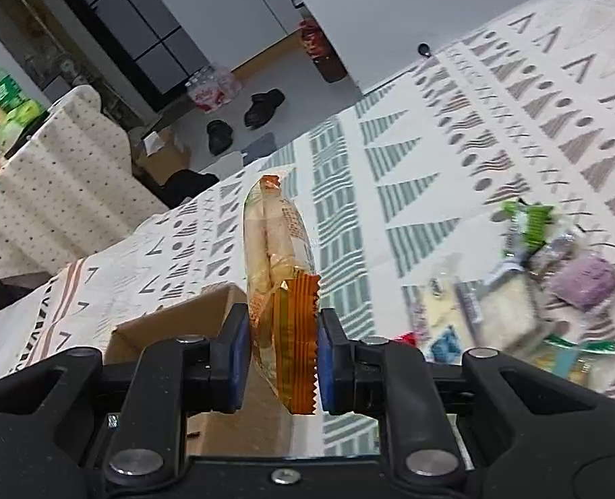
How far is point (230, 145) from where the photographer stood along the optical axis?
84.97 inches

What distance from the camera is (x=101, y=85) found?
3097 millimetres

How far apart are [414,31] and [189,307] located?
4.615 ft

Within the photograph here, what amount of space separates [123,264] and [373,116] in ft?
1.565

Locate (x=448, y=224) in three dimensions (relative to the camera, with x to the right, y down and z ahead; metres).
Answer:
(0.128, -0.021, 0.445)

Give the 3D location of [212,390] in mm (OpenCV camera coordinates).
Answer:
(-18, 28, 94)

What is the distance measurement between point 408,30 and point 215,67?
1.449 metres

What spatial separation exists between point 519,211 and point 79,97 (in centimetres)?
108.4

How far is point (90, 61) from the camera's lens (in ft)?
10.055

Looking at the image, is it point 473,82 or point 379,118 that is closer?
point 473,82

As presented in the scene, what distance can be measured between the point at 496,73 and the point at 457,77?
0.065 meters

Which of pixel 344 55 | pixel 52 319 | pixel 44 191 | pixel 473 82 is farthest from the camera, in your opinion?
pixel 344 55

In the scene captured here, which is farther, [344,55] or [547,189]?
[344,55]

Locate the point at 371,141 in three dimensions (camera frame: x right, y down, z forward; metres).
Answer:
(0.082, -0.136, 0.627)

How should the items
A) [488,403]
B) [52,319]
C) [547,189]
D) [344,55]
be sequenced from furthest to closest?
1. [344,55]
2. [52,319]
3. [547,189]
4. [488,403]

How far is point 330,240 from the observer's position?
54.5 centimetres

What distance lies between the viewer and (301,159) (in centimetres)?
71.7

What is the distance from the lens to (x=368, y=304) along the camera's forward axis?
43.5cm

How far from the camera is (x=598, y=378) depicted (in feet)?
0.871

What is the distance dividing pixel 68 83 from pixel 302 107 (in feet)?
5.777

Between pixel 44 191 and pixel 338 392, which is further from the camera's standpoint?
pixel 44 191

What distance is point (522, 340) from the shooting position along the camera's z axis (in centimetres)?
29.7

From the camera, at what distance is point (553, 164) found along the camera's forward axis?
0.411 m
